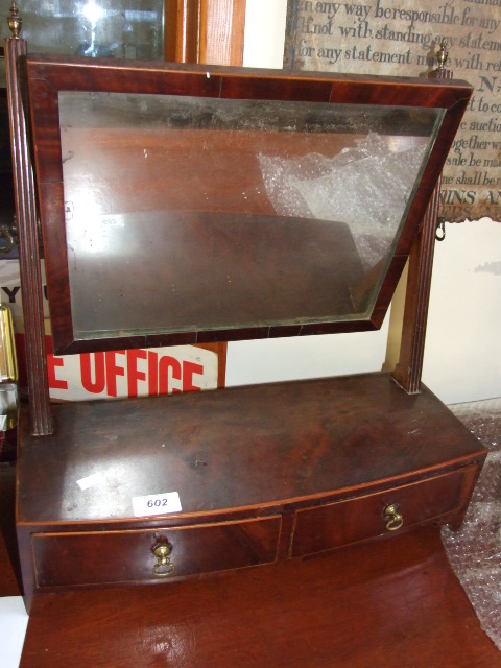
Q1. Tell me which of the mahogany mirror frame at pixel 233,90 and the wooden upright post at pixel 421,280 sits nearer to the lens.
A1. The mahogany mirror frame.

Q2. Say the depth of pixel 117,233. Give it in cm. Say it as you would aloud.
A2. One hundred six centimetres.

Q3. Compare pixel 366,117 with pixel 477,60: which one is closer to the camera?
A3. Pixel 366,117.

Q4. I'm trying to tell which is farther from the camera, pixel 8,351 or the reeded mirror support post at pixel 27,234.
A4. Pixel 8,351.

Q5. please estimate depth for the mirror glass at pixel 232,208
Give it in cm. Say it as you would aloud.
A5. One hundred nine centimetres.

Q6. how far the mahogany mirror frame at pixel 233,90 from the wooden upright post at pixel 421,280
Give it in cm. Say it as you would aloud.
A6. Thirty-eight centimetres.

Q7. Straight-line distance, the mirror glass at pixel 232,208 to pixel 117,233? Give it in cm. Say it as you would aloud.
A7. Thirteen centimetres.

